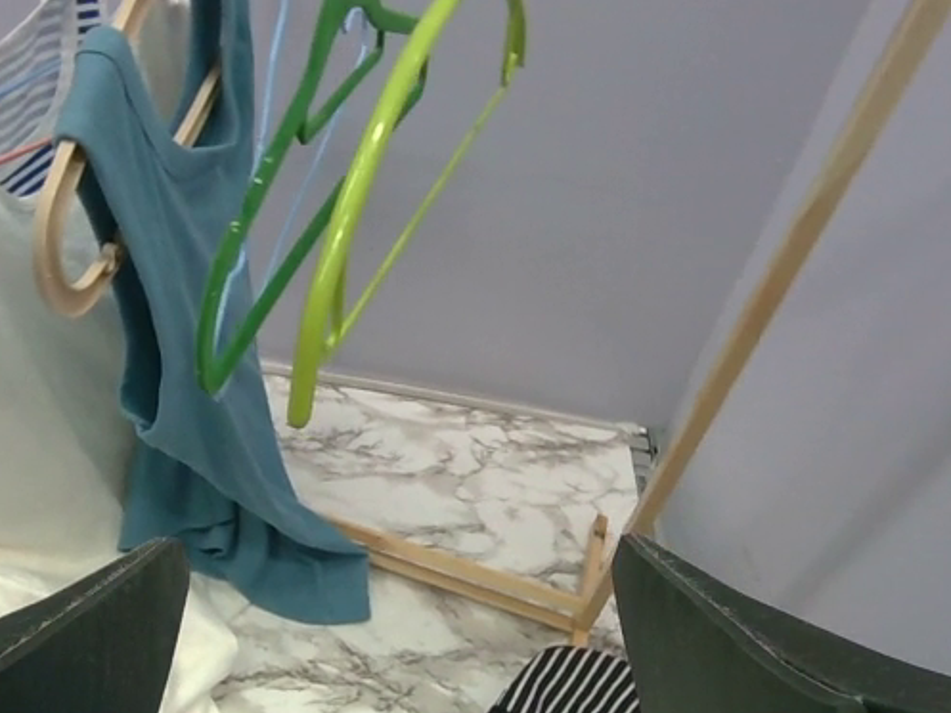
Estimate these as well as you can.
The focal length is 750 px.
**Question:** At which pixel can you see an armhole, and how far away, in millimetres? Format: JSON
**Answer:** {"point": [148, 142], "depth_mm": 414}

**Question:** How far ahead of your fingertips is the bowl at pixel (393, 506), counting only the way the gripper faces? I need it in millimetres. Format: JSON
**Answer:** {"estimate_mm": null}

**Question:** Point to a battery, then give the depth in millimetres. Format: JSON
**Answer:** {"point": null, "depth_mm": null}

